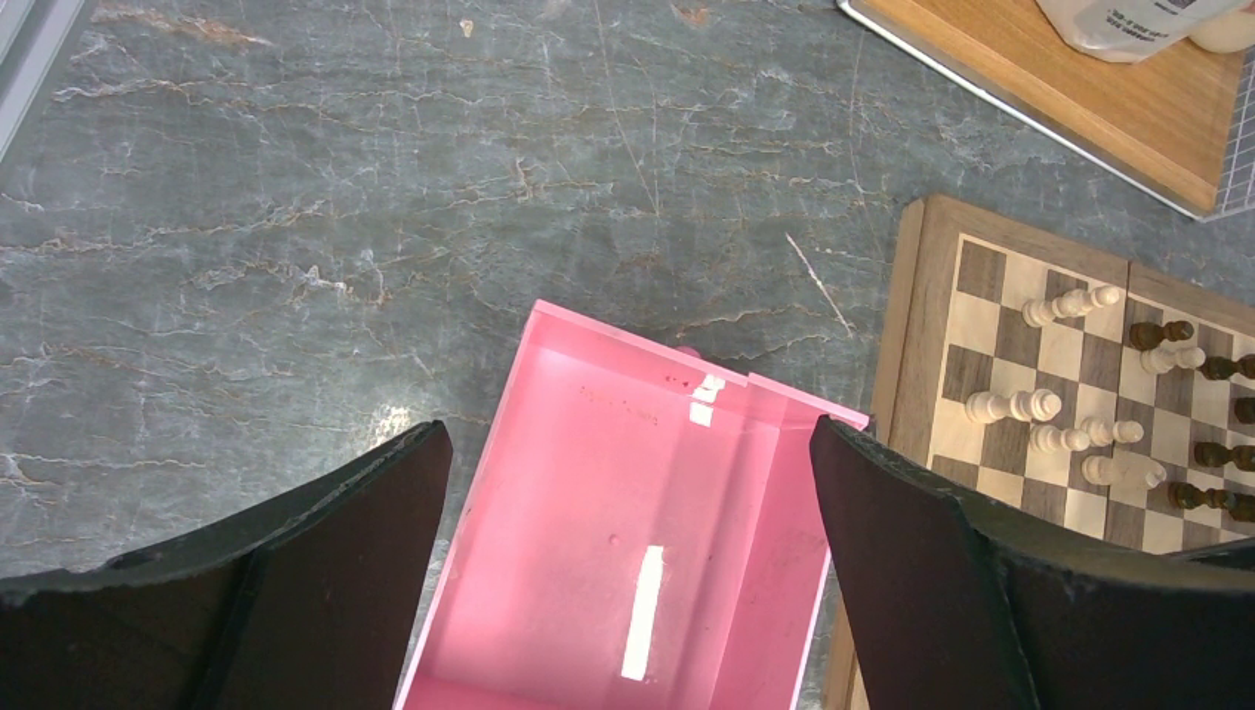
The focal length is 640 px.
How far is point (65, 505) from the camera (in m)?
0.260
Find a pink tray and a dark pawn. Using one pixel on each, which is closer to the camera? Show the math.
Pink tray: pixel (629, 590), depth ≈ 30.9 cm
Dark pawn: pixel (1147, 333), depth ≈ 37.8 cm
Compare the depths: 30.9 < 37.8
Answer: pink tray
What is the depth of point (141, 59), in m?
0.287
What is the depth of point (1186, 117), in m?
0.430
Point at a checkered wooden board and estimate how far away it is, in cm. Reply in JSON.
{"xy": [1073, 358], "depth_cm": 36.8}
